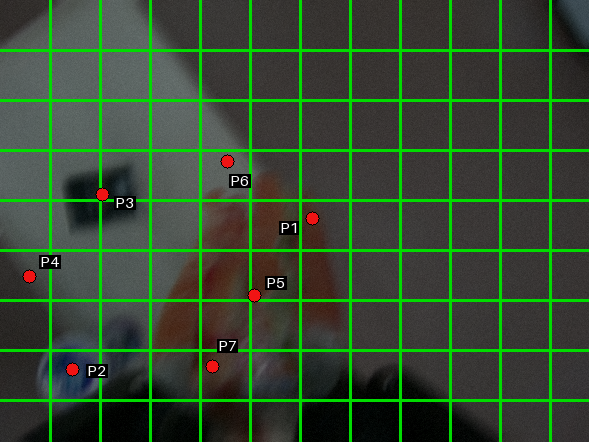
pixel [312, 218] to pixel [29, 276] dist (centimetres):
39.4
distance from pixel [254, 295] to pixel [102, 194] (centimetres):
31.8
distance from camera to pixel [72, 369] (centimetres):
30.0
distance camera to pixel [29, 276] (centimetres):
38.7
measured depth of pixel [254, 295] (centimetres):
10.0
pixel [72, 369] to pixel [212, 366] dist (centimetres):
28.9
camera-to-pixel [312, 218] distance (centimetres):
14.2
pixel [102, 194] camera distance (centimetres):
35.4
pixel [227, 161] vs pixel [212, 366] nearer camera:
pixel [212, 366]
